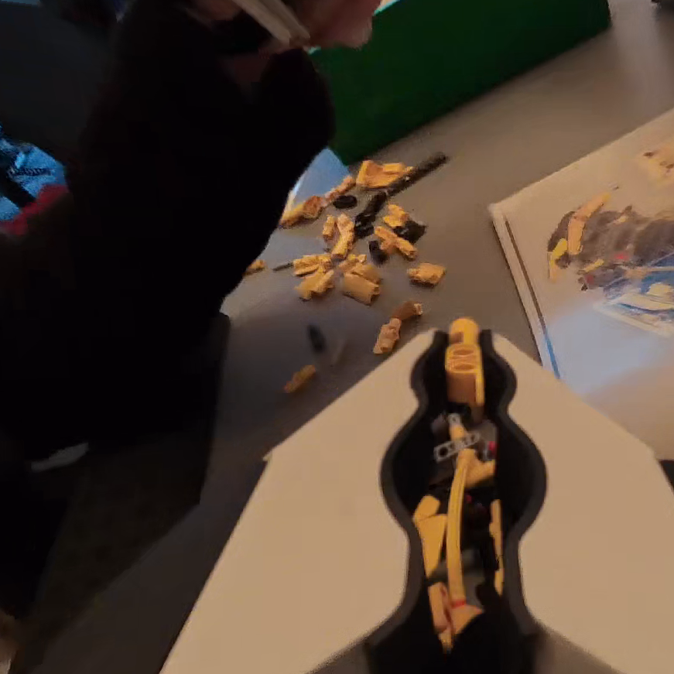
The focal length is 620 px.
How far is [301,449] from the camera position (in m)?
0.100

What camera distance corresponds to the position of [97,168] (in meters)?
0.380

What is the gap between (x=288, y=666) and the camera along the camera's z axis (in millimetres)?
65

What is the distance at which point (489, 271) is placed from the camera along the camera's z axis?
397 mm

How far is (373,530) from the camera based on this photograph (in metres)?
0.081

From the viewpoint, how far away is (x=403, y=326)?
16.30 inches

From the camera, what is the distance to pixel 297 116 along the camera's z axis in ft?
1.179

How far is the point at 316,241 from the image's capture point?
22.11 inches

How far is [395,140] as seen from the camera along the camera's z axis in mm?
600
